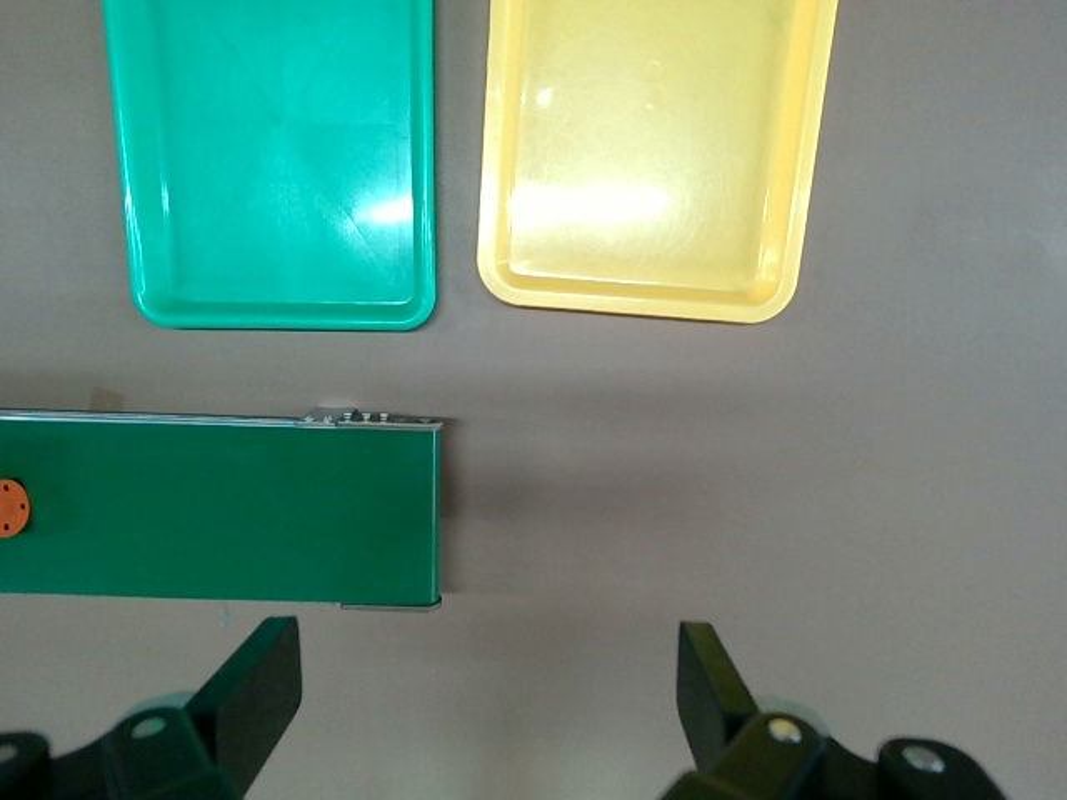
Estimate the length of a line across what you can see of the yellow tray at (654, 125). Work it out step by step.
True size ≈ 26.3 cm
Edges: (485, 144), (812, 162)
Size in pixels = sqrt((812 - 485)^2 + (162 - 144)^2) = 327 px
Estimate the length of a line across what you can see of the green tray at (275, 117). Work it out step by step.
True size ≈ 25.1 cm
Edges: (120, 165), (432, 165)
Size in pixels = 432 - 120 = 312 px
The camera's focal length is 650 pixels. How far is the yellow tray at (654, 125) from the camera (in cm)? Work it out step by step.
Depth = focal length * true size / size in pixels = 650 * 26.3 / 327 = 52.3 cm
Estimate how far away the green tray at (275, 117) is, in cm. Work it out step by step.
Depth = focal length * true size / size in pixels = 650 * 25.1 / 312 = 52.3 cm
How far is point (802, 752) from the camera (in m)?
0.10
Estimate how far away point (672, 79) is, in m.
0.53
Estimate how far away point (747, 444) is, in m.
0.58
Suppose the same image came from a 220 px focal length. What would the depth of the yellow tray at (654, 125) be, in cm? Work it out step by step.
Depth = focal length * true size / size in pixels = 220 * 26.3 / 327 = 17.7 cm
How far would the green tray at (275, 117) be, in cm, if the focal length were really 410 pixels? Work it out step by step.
Depth = focal length * true size / size in pixels = 410 * 25.1 / 312 = 33.0 cm
